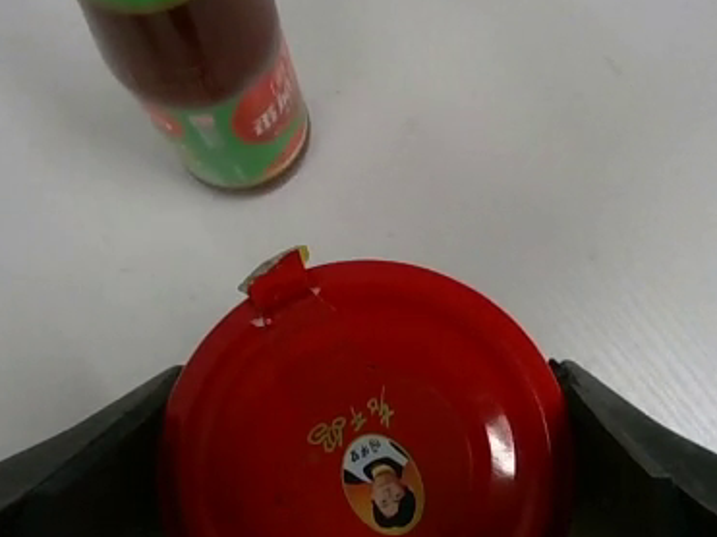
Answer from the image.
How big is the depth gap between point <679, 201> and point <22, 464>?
8.0in.

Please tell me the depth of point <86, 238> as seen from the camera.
12.3in.

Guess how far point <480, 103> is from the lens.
12.5in.

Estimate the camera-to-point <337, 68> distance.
12.8in.

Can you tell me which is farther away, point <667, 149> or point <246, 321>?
Point <667, 149>.

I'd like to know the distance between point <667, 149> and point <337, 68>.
5.6in.

